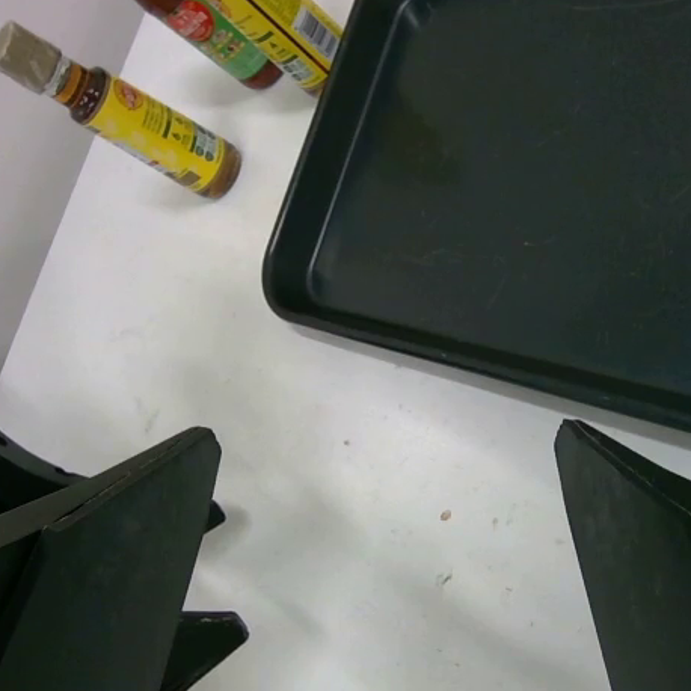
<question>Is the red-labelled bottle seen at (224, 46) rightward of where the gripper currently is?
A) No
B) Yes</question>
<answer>A</answer>
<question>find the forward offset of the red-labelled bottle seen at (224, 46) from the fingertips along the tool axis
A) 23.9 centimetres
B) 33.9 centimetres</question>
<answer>B</answer>
